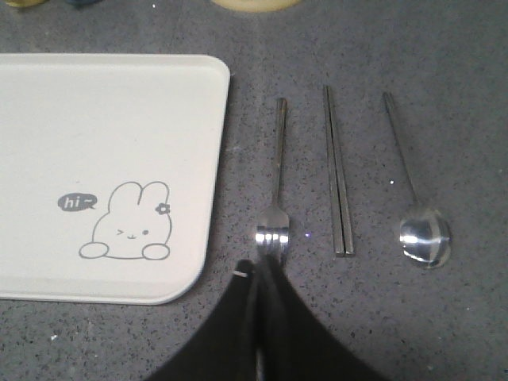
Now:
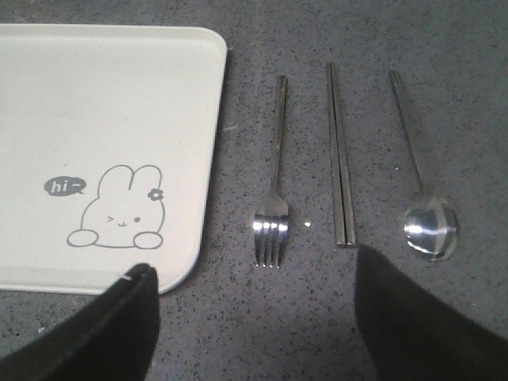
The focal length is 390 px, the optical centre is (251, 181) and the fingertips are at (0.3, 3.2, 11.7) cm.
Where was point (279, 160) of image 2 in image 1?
[280, 176]
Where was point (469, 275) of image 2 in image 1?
[463, 281]
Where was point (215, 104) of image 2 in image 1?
[219, 124]
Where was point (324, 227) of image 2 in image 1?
[323, 237]
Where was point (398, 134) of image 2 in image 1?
[392, 150]
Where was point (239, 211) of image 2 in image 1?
[242, 223]
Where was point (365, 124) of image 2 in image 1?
[361, 141]
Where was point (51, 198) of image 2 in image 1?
[64, 213]
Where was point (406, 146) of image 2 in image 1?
[400, 161]
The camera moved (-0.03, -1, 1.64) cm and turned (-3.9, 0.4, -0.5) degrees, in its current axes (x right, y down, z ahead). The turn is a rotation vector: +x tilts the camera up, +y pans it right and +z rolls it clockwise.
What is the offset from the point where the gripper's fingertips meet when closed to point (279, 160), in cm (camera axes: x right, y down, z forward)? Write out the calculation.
Match in image 1: (280, 176)
Lens distortion: small, but there's too little parallax to triangulate reliably
Estimated depth ≈ 30.8 cm
Right of the camera = (x - centre x) * depth / focal length = (279 - 251) * 30.8 / 390 = 2.2 cm
Down from the camera = (y - centre y) * depth / focal length = (160 - 181) * 30.8 / 390 = -1.7 cm
From the fingertips = (right, down, depth) - fingertips = (2.2, -1.7, 30.8) - (0.3, 3.2, 11.7) = (1.9, -4.9, 19.1) cm
Would the fingertips close on that exact spot? no
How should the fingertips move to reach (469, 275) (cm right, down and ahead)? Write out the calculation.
Match in image 1: (463, 281)
Lens distortion: small
With the camera's turn undone = (463, 281) rotated by (3.9, -0.4, 0.5) degrees = (456, 255)
Disparity in y = 255 - 275 = -20 px
Pixels from centre = 255 - 181 = 74 px
Depth = (focal length * move down - pixels from centre * move ahead) / disparity = (390 * (-1) - 74 * 1.64) / (-20) = (-390 - 121.36) / (-20) = -511.36 / (-20) = 25.6 cm
Right of the camera ≈ 14.1 cm
Down from the camera ≈ 6.1 cm
From the fingertips = (right, down, depth) - fingertips = (14.1, 6.1, 25.6) - (0.3, 3.2, 11.7) = (13.8, 2.9, 13.9) cm
Would the fingertips close on that exact spot? no
